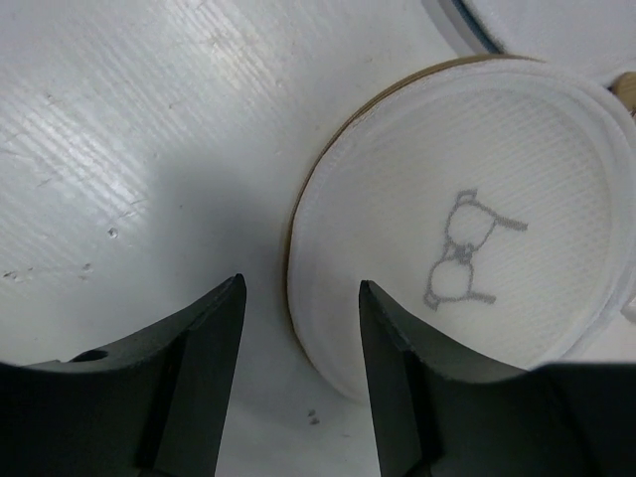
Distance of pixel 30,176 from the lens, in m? The distance between the lens and pixel 30,176 is 0.126 m.
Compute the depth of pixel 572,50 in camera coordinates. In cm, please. From the lens, pixel 572,50 is about 15.1 cm away.
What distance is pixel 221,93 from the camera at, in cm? The camera is separated from pixel 221,93 by 13.4 cm.
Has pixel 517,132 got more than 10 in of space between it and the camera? no
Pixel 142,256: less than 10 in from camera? yes
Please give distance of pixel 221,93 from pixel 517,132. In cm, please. Measured in 3D, the distance from pixel 221,93 to pixel 517,132 is 12.3 cm.
